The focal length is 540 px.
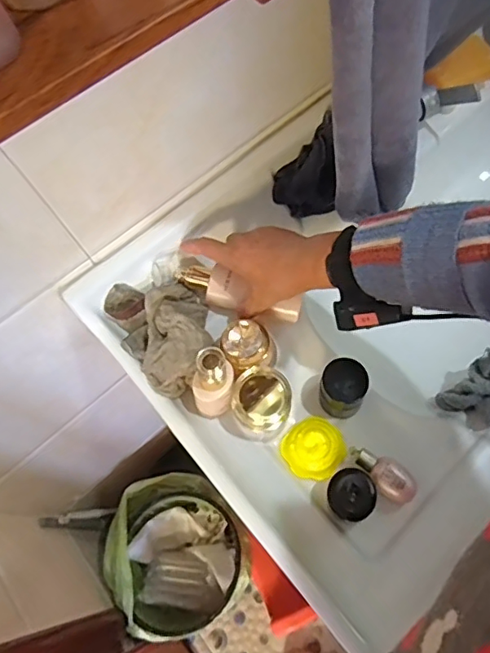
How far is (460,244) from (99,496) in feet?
3.201

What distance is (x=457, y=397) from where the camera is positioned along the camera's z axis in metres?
0.585

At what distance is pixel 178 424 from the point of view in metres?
0.584

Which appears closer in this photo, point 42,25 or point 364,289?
point 42,25

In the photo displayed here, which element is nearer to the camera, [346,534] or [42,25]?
[42,25]

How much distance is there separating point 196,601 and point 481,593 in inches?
35.77

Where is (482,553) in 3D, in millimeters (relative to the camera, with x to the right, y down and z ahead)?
(115, 107, 268)

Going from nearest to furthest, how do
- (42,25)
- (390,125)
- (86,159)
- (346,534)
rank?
(42,25) < (390,125) < (86,159) < (346,534)

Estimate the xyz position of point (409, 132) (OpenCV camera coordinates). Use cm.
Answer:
(15.2, -18.0, 46.4)

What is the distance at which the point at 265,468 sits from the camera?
0.583m

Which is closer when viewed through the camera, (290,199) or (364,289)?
(364,289)

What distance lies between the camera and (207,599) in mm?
1054

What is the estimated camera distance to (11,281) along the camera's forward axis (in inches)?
21.63

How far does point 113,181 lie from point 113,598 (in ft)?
2.596

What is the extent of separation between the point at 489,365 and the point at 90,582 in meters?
0.810

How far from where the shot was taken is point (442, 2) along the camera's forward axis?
0.425m

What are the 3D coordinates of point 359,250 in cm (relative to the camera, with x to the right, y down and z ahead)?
(9.8, -6.6, 44.5)

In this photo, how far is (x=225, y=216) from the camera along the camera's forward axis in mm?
660

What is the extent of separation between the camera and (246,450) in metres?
0.587

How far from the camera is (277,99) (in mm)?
592

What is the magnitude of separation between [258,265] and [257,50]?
221mm

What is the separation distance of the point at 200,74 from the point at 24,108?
0.264 metres

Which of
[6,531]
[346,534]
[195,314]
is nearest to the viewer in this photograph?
[346,534]
